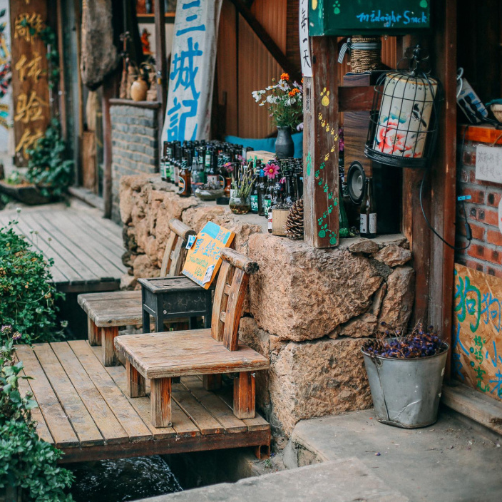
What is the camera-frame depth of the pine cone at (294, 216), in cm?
411.7
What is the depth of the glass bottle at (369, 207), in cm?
410.9
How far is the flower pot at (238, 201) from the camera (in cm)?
487.9
